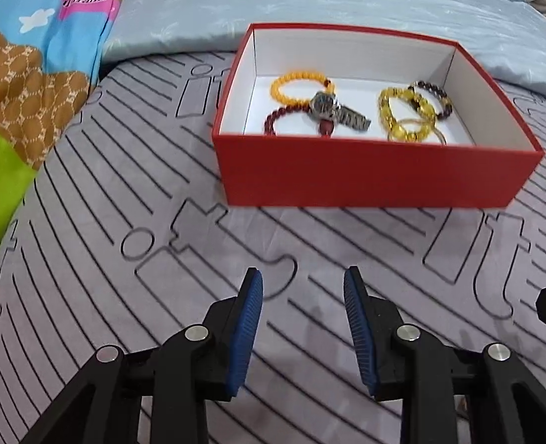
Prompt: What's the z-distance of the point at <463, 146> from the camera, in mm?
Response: 151 mm

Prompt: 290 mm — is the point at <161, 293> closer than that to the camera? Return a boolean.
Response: true

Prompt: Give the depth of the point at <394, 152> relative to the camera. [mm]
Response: 160 mm

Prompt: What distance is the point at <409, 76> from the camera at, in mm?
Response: 291 mm

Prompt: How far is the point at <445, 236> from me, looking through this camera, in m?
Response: 0.193 m

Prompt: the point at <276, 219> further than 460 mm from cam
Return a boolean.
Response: false

